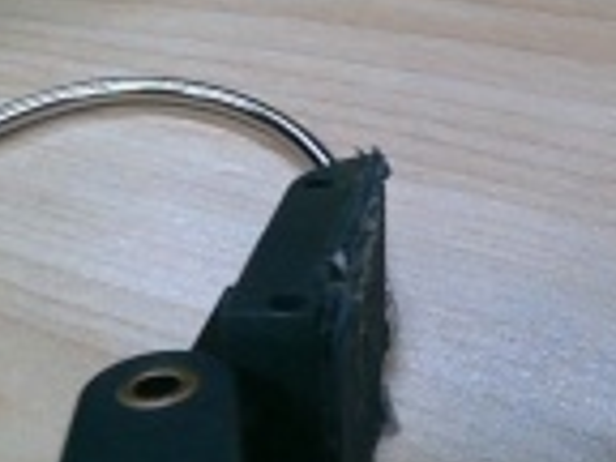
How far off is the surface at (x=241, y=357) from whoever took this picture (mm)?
74
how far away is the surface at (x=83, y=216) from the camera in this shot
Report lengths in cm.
15.2
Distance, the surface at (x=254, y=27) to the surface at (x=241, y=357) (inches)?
4.1
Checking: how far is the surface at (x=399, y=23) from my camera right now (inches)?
6.5
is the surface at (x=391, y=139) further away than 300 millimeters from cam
No
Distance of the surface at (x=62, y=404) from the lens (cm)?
13.4
